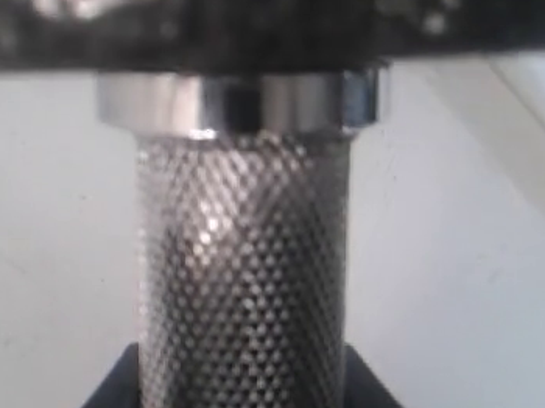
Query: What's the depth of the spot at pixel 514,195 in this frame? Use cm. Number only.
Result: 21.8
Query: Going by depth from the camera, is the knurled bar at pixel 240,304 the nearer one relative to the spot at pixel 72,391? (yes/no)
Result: yes
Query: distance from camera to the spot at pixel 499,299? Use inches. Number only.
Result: 8.3
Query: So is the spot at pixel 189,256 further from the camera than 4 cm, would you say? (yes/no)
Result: yes
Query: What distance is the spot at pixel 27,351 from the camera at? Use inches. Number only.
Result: 6.0
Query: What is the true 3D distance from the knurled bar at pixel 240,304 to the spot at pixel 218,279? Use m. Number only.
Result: 0.004
